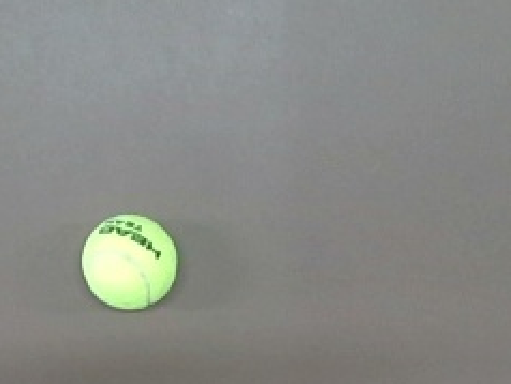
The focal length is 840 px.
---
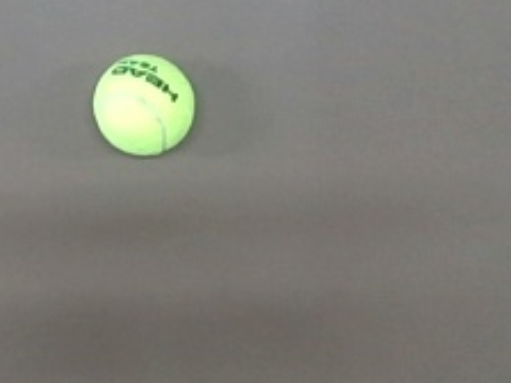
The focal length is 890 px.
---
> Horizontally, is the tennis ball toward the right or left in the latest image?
left
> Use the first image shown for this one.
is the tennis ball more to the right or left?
left
